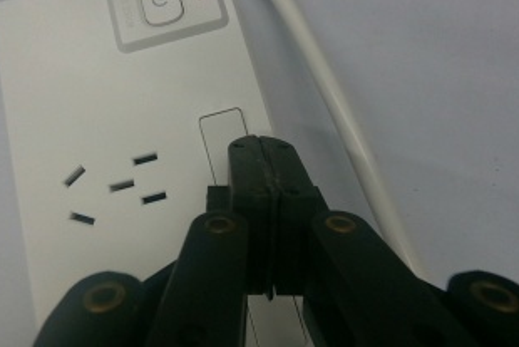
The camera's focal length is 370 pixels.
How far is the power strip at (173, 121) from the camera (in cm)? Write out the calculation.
Actual span ≈ 8.4 cm
Edges: (14, 165), (261, 98)
Apparent span = √((261 - 14)² + (165 - 98)²) = 256 px
Depth = focal length × actual span / apparent span = 370 × 8.4 / 256 = 12.1 cm
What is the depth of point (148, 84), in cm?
12.2
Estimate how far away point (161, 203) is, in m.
0.113
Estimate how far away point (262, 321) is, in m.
0.085
